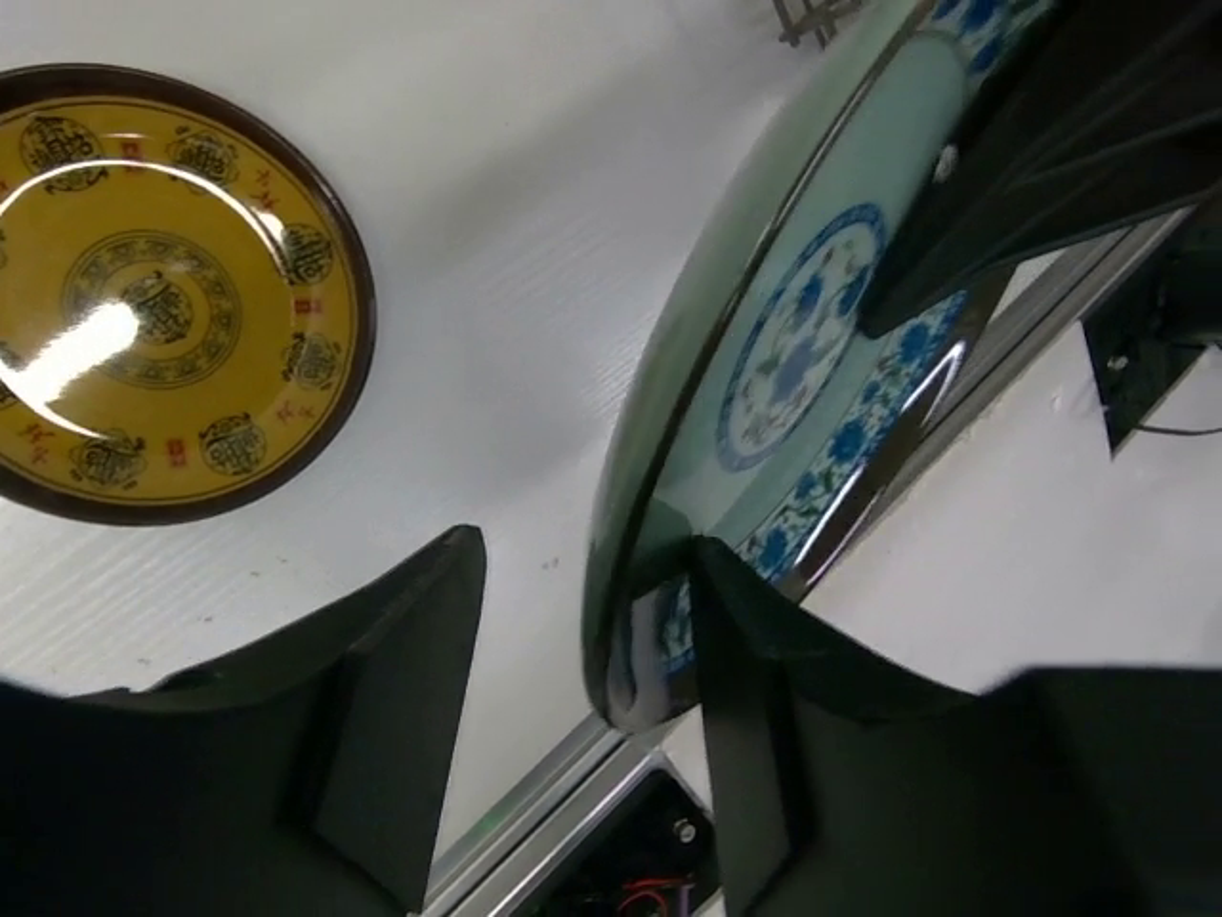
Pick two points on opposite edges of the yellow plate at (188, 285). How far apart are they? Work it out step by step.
Physical size ≈ 14.7 cm
Opposite edges: (187, 86), (187, 518)
Size in the image = 518 − 86 = 432 px
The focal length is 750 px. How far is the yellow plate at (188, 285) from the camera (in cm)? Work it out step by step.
Distance = focal length × physical size ÷ size in the image = 750 × 14.7 ÷ 432 = 25.5 cm
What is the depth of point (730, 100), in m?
0.36
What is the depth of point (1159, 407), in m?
0.59
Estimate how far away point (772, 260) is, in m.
0.10
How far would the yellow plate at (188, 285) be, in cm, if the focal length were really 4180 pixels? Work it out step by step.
Distance = focal length × physical size ÷ size in the image = 4180 × 14.7 ÷ 432 = 142.2 cm
